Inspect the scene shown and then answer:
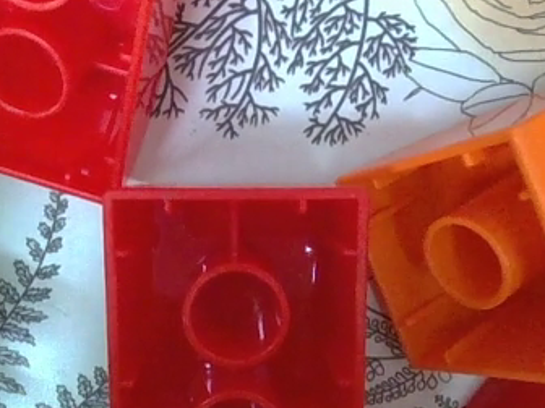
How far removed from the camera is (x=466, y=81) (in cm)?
10.1

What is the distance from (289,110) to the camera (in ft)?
0.324

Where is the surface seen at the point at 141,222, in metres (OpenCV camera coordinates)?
(-0.016, 0.002, 0.074)

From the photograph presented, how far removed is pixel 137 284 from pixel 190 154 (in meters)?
0.029

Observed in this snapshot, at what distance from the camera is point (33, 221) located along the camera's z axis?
0.317 ft

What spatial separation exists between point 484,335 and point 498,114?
3.4 cm

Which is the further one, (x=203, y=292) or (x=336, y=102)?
(x=336, y=102)

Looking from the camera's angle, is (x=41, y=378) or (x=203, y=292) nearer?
(x=203, y=292)

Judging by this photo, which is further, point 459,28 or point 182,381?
point 459,28

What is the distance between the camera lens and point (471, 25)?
0.100m

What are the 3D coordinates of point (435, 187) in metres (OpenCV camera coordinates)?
(0.022, -0.002, 0.088)

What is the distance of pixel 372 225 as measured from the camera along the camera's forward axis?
0.294ft

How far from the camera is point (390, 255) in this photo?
0.091m

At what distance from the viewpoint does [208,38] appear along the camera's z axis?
0.318ft

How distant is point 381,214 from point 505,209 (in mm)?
17

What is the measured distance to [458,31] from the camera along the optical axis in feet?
0.328

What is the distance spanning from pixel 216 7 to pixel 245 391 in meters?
0.057

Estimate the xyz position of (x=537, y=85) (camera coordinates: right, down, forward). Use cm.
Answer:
(4.1, -1.9, 10.2)

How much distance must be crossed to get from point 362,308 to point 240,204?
0.061 ft

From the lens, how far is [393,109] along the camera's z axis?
0.328 feet
